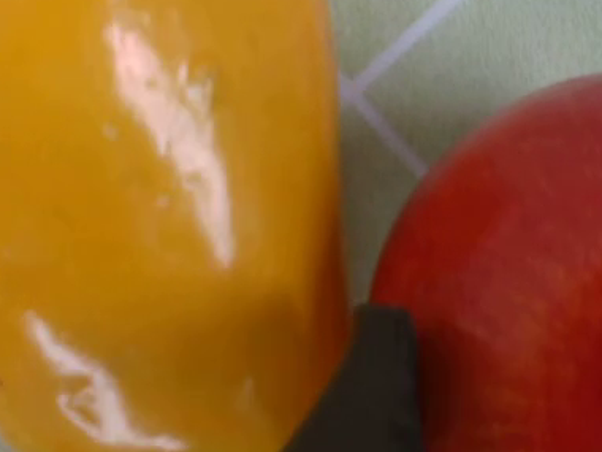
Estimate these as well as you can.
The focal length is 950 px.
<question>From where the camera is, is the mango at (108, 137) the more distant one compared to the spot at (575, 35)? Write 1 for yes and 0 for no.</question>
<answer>0</answer>
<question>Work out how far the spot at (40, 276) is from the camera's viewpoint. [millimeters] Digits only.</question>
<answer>126</answer>
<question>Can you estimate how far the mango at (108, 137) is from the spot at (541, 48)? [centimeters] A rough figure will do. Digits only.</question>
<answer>9</answer>
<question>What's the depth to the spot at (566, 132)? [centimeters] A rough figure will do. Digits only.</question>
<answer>11</answer>
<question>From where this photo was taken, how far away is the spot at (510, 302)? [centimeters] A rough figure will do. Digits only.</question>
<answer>10</answer>
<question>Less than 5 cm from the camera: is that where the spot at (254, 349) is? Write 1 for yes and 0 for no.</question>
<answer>0</answer>
